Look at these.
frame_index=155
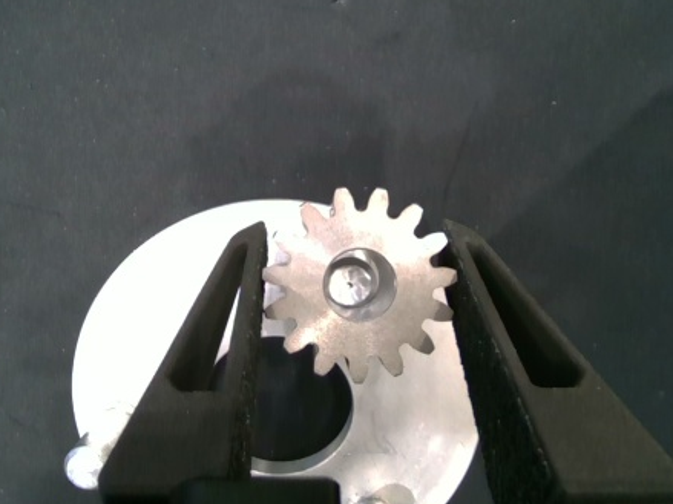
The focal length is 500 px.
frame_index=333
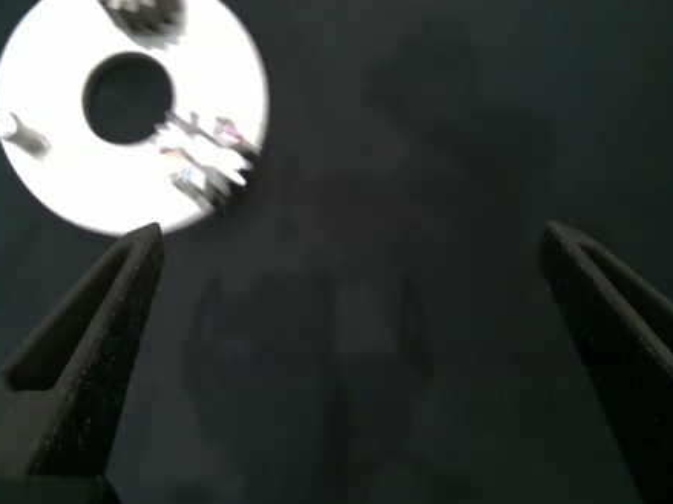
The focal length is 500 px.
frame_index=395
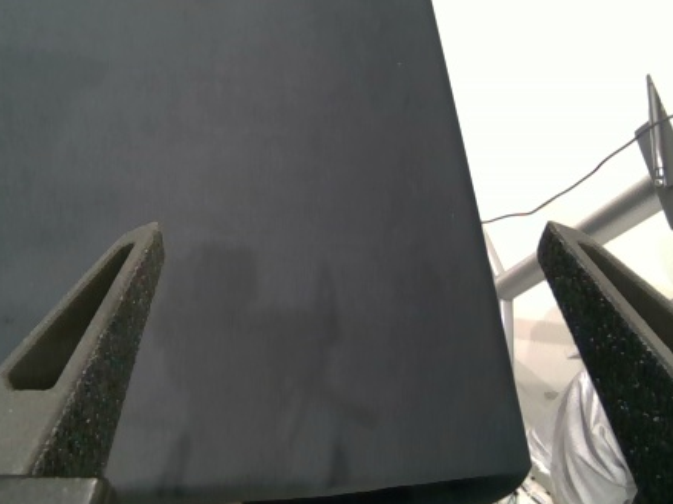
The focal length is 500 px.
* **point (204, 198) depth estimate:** 15.4 inches
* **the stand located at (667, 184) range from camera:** 26.5 inches
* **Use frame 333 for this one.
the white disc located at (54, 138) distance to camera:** 9.8 inches
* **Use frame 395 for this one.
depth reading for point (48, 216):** 13.7 inches
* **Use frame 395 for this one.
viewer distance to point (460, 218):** 17.8 inches
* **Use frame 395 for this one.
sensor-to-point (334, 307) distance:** 15.1 inches
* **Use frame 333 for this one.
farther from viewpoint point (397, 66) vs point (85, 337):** point (397, 66)
